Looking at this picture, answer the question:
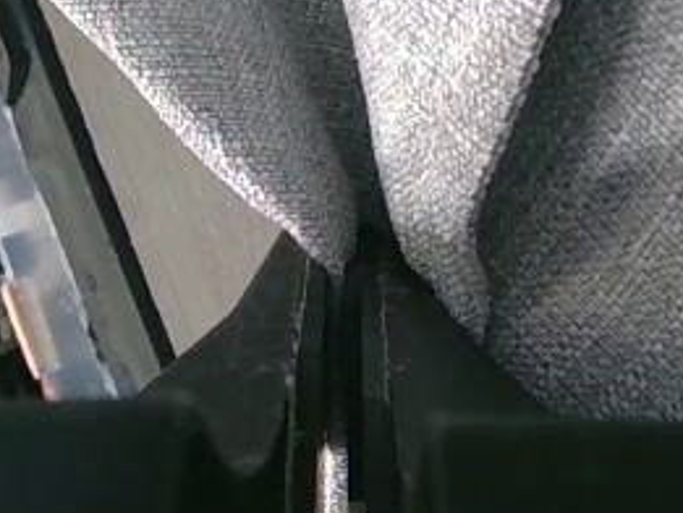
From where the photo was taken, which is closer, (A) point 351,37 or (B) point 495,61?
(B) point 495,61

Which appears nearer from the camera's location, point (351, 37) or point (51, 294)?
point (351, 37)

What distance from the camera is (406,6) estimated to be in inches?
4.25

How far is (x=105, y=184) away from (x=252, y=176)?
29.0 centimetres

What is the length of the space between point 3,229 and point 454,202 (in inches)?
27.02

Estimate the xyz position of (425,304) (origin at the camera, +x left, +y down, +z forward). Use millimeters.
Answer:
(-9, 5, 109)

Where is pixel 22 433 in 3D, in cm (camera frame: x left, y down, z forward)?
(1.1, 0.6, 3.7)

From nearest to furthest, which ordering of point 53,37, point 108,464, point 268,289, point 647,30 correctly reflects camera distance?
point 108,464
point 647,30
point 268,289
point 53,37

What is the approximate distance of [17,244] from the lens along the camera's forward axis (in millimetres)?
709

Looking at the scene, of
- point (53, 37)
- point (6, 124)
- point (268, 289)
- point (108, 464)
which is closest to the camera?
point (108, 464)

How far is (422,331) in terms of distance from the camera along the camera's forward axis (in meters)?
0.101

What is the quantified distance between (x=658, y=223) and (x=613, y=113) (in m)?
0.011

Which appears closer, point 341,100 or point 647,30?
point 647,30

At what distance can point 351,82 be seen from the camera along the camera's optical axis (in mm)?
131

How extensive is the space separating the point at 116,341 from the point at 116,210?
0.076 m

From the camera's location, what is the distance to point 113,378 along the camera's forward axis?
48.6 cm

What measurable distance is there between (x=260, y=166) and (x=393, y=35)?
24 millimetres

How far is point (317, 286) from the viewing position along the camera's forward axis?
119 millimetres

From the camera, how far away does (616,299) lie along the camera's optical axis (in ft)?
0.349

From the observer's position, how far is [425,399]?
0.277ft

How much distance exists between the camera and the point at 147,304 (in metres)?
0.402

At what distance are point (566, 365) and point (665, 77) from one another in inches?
1.48

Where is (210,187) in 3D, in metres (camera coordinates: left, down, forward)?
(0.031, -0.017, 0.249)
